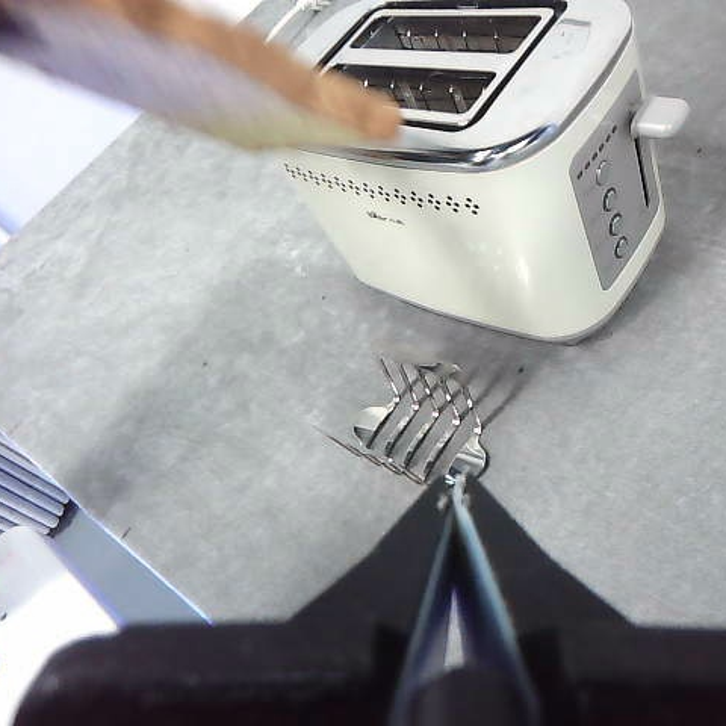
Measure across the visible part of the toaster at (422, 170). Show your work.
Real span ≈ 24.5 cm
Edges: (285, 170), (657, 170)
Span in pixels = 657 - 285 = 372 px
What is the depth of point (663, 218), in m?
0.477
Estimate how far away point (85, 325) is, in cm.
70.5
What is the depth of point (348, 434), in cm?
50.3
